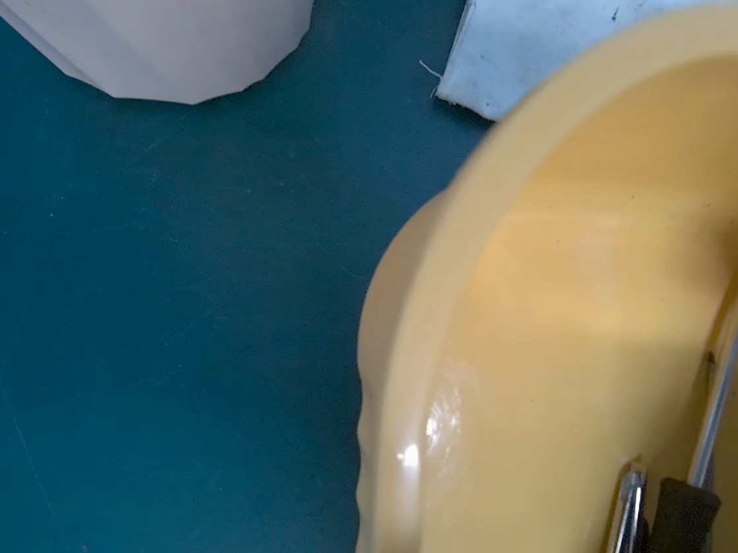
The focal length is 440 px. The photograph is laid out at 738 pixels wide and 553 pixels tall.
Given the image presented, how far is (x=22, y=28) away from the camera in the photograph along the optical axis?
7.43 inches

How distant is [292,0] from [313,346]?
135 mm

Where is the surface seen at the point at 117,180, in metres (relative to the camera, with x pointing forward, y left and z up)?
(0.208, 0.113, 0.040)

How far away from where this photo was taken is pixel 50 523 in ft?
0.562

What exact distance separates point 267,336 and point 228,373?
0.022 metres

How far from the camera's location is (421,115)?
0.229 metres

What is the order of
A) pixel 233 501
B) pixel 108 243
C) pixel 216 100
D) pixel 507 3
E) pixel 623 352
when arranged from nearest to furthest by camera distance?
pixel 623 352 → pixel 233 501 → pixel 108 243 → pixel 216 100 → pixel 507 3

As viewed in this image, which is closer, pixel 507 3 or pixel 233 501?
pixel 233 501

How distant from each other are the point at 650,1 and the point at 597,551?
26.4 centimetres

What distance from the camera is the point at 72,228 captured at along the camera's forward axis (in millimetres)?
201

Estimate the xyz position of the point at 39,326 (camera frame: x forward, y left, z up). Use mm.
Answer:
(190, 138, -21)

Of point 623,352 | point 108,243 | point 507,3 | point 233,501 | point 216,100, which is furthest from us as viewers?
point 507,3

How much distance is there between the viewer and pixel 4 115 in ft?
0.693

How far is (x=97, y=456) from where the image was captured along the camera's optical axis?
7.04 inches

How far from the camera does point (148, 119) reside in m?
0.216

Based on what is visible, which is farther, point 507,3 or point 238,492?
point 507,3

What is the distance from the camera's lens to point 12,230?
0.199 metres

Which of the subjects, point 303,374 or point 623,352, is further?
point 303,374

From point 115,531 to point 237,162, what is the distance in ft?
0.511

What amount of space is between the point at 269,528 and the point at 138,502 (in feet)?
0.175

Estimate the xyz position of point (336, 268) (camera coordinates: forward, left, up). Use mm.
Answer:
(206, 15, 2)

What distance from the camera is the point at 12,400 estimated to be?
0.182 m
